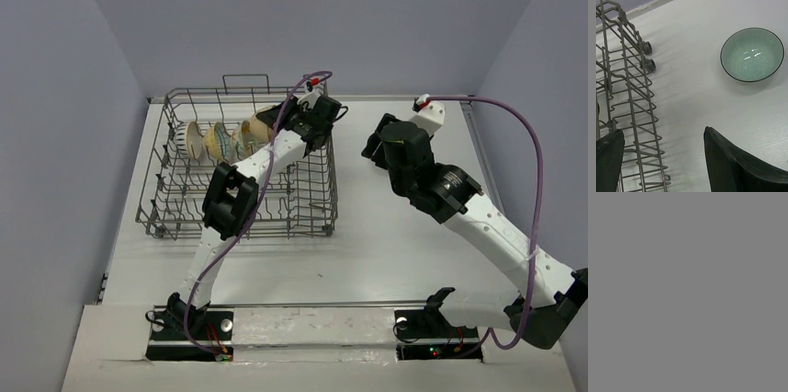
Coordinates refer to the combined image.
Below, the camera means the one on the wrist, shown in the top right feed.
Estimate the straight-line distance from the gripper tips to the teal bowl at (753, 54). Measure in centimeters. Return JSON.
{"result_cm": 37.1}

